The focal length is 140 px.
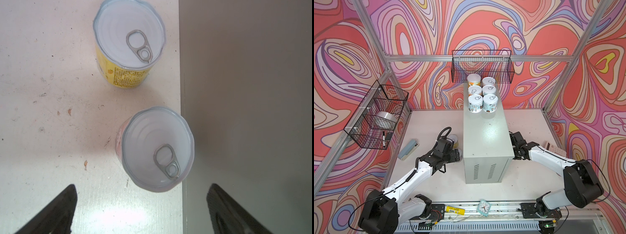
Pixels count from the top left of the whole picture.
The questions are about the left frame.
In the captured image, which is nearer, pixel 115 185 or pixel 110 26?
pixel 110 26

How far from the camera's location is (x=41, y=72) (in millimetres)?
156

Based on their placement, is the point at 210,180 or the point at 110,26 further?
the point at 210,180

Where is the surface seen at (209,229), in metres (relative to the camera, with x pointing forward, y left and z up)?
(0.157, -0.055, -0.110)

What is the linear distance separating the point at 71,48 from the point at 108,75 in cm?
6.5

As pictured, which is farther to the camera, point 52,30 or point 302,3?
point 52,30

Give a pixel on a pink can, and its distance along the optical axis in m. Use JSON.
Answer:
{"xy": [156, 148], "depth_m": 0.135}

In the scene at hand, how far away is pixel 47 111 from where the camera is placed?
0.155 metres

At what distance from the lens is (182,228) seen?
201 millimetres

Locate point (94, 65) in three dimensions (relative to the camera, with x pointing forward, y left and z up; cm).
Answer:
(17.9, 8.2, 6.5)

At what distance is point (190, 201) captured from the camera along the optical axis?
18.9 cm

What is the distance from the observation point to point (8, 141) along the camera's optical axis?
0.139 metres

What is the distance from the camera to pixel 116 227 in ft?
0.561

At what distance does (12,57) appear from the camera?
147 mm

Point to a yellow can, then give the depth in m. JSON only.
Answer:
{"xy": [130, 39], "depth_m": 0.137}

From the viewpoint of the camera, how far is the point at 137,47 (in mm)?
139

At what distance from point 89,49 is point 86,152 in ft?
0.409

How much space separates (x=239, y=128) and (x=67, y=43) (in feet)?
0.700
